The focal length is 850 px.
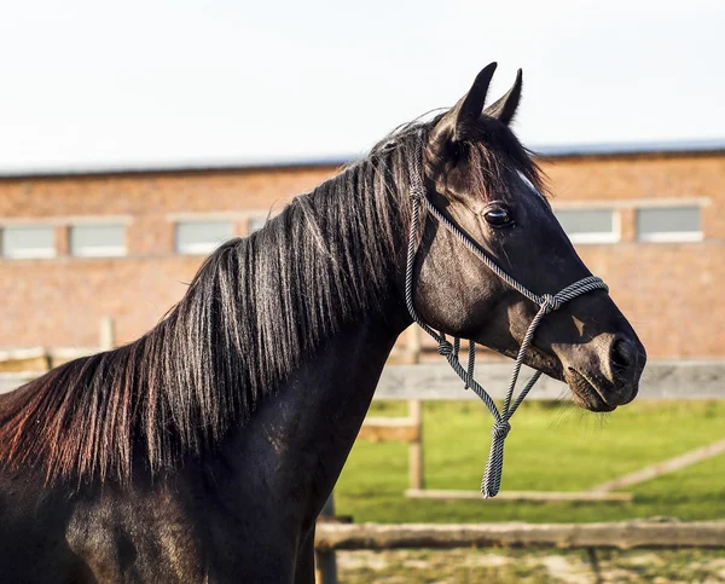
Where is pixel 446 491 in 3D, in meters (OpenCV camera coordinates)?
(0.88, 2.08, 8.85)

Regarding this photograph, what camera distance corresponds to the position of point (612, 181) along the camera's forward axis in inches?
865

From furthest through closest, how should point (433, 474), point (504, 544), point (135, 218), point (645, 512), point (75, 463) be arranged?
point (135, 218), point (433, 474), point (645, 512), point (504, 544), point (75, 463)

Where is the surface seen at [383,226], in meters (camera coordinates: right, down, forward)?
(0.06, -0.18, 2.37)

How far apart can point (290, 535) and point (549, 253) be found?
102 centimetres

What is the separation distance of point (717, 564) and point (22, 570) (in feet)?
17.3

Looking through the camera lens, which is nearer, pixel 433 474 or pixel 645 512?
pixel 645 512

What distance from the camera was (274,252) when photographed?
238 cm

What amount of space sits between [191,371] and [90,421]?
0.29 meters

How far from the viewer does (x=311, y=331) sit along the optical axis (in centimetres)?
233

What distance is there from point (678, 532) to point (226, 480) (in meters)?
3.45

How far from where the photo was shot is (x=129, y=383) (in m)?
2.31

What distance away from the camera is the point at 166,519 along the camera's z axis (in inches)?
83.5

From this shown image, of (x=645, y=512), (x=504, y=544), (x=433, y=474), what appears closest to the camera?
(x=504, y=544)

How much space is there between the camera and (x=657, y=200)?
860 inches

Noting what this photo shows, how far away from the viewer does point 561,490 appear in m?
9.60

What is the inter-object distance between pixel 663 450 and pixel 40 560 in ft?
38.2

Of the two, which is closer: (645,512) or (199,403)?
(199,403)

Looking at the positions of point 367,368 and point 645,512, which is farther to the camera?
point 645,512

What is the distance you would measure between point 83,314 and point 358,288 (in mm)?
22576

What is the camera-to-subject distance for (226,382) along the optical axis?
229cm

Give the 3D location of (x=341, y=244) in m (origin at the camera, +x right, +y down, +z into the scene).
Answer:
(-0.06, -0.13, 2.37)

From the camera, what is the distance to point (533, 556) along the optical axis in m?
6.34
